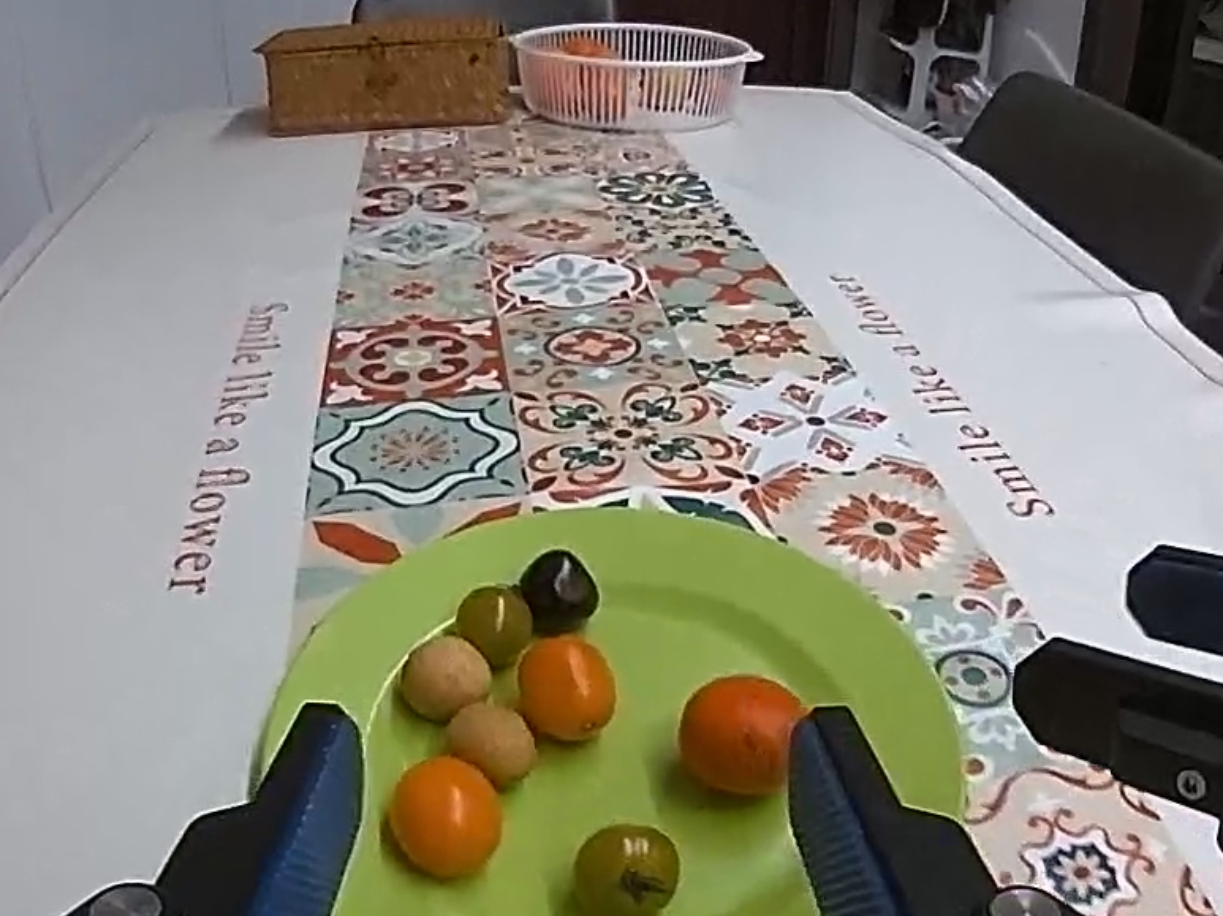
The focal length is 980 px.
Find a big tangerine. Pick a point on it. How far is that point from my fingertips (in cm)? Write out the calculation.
Where the fingertips would meet: pixel (572, 731), depth ≈ 13.1 cm
Big tangerine: pixel (739, 734), depth ≈ 26.9 cm
Ahead = object depth - fingertip depth = 26.9 - 13.1 = 13.8 cm
Right of the fingertips ≈ 4.7 cm
Down from the fingertips ≈ 3.8 cm
Straight-line distance = √(ahead² + right² + down²) = √(13.8² + 4.7² + 3.8²) = 15.1 cm
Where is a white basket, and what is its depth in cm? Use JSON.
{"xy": [633, 70], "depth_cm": 87.3}
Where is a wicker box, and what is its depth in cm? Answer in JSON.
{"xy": [383, 73], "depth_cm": 90.1}
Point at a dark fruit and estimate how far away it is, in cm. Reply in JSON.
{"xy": [557, 587], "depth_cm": 33.0}
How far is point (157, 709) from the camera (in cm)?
31.5
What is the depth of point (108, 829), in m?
0.27
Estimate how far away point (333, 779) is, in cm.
11.5
